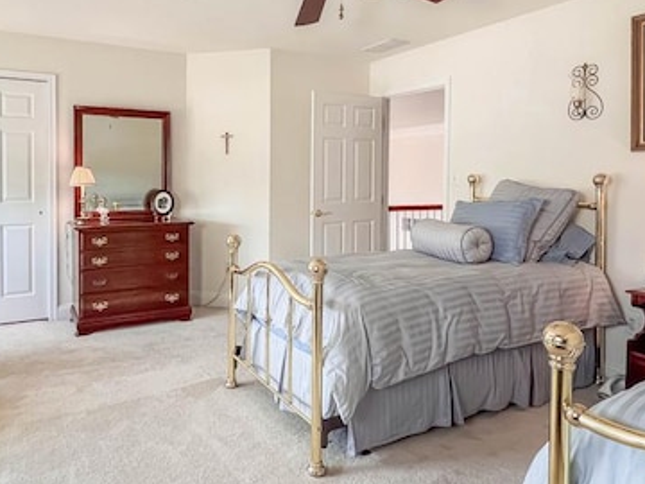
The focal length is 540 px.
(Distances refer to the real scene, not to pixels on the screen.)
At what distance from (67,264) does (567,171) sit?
4.16 m

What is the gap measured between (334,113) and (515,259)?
2.49m

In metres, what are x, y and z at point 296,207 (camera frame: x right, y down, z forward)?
(-0.26, -0.35, 5.26)

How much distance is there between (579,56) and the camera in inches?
148

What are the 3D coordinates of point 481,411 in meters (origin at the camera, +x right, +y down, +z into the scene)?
(0.85, 0.91, 3.03)

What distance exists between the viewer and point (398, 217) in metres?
6.86

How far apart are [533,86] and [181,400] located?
3264 mm

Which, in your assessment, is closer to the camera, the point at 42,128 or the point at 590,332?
the point at 590,332

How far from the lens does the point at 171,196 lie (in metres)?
5.06

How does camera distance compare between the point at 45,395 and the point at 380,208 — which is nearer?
the point at 45,395

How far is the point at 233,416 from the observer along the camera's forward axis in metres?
2.90

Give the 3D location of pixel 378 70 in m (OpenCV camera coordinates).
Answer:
(0.57, -1.77, 5.58)

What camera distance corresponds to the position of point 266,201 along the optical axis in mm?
5115

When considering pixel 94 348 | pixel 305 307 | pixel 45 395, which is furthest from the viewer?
pixel 94 348

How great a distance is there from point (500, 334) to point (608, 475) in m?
1.64

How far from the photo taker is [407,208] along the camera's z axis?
6.70m

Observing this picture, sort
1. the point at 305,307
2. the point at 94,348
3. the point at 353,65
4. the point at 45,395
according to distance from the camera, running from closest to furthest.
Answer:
the point at 305,307 < the point at 45,395 < the point at 94,348 < the point at 353,65

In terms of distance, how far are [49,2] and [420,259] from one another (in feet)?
10.3

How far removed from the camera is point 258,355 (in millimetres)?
3154

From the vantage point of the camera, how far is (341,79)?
18.0 feet

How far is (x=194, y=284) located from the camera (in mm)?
5367

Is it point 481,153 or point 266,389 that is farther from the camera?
point 481,153

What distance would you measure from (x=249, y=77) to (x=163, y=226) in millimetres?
1649
